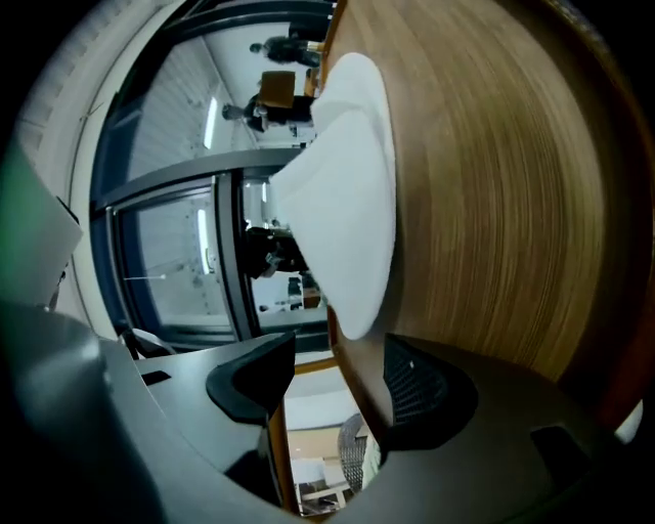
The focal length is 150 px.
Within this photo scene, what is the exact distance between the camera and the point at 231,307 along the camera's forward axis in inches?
25.03

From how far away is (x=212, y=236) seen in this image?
56.2 centimetres

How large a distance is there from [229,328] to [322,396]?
25.69 inches

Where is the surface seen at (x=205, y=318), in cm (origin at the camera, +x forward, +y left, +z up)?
(78.5, 80.3, -36.9)

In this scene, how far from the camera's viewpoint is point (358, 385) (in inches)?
7.63

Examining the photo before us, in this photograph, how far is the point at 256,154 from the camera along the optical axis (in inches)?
20.13

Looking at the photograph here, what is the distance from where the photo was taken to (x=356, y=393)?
18.4cm

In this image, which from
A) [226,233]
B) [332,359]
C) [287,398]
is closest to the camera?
[332,359]

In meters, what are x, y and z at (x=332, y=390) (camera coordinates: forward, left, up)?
(0.507, 0.000, -0.513)

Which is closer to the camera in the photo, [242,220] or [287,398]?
[287,398]

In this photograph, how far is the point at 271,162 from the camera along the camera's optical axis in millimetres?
534

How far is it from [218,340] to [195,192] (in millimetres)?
764

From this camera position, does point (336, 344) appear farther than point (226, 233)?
No

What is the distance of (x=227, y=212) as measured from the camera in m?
0.565

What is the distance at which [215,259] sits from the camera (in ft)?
1.936

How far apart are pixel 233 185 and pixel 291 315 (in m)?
0.869

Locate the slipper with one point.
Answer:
[343, 205]

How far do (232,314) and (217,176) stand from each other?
0.624 metres
